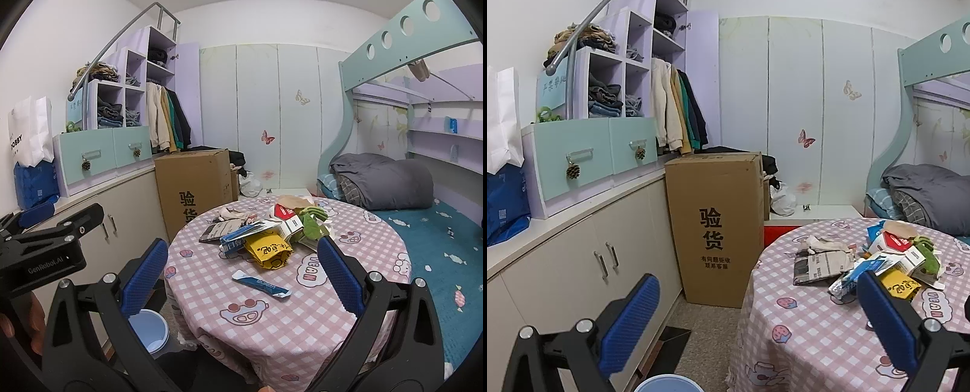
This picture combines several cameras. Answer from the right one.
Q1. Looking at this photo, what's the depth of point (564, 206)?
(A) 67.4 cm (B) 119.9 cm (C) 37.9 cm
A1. A

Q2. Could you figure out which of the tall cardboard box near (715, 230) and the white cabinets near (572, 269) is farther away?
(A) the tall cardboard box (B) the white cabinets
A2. A

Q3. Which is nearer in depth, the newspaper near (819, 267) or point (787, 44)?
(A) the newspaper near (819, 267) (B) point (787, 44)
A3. A

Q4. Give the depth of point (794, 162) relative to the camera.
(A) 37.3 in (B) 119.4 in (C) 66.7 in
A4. C

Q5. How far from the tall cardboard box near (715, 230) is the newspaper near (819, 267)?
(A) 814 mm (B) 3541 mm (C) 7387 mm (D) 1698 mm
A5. A

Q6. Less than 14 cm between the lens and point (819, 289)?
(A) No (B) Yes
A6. A

